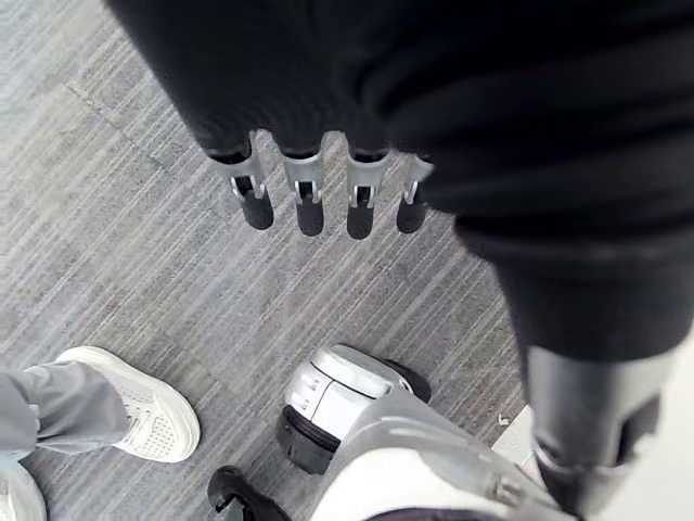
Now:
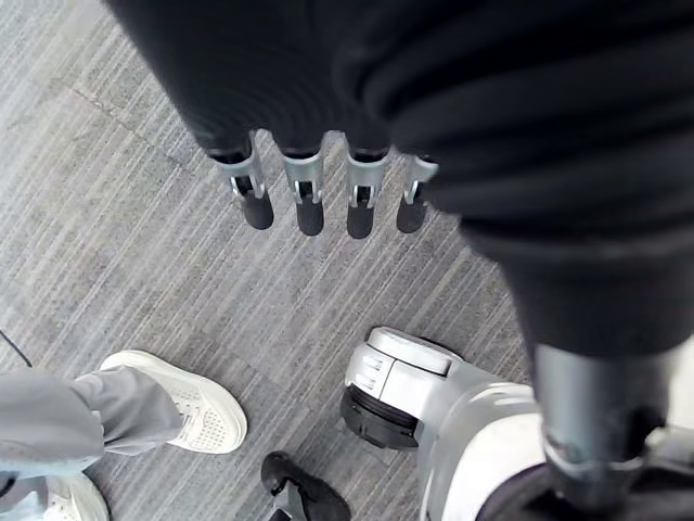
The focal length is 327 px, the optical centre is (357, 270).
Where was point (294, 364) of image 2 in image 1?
[256, 375]
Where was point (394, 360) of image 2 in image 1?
[331, 381]
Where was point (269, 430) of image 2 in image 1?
[223, 442]
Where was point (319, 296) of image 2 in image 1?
[289, 309]
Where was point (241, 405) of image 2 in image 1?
[197, 413]
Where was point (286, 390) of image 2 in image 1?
[245, 402]
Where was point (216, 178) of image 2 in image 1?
[198, 183]
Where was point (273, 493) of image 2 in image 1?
[218, 509]
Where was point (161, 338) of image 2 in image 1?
[122, 336]
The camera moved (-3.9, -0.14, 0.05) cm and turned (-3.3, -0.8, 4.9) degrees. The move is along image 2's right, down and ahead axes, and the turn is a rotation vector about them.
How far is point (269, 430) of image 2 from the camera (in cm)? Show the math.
Match in image 1: (223, 442)
Lens distortion: small
Without the rotation = (223, 442) rotated by (3.3, 0.8, -4.9) degrees = (246, 428)
Parallax in x = 246 - 269 = -23 px
Pixels from centre = 246 - 357 = -111 px
Depth = (focal length * move right - pixels from centre * move ahead) / parallax = (327 * (-3.9) - (-111) * 0.05) / (-23) = (-1275.3 - (-5.55)) / (-23) = -1269.75 / (-23) = 55.2 cm
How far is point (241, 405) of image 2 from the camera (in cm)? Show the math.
Match in image 1: (197, 413)
Lens distortion: small
Without the rotation = (197, 413) rotated by (3.3, 0.8, -4.9) degrees = (218, 403)
Parallax in x = 218 - 241 = -23 px
Pixels from centre = 218 - 357 = -139 px
Depth = (focal length * move right - pixels from centre * move ahead) / parallax = (327 * (-3.9) - (-139) * 0.05) / (-23) = (-1275.3 - (-6.95)) / (-23) = -1268.35 / (-23) = 55.1 cm
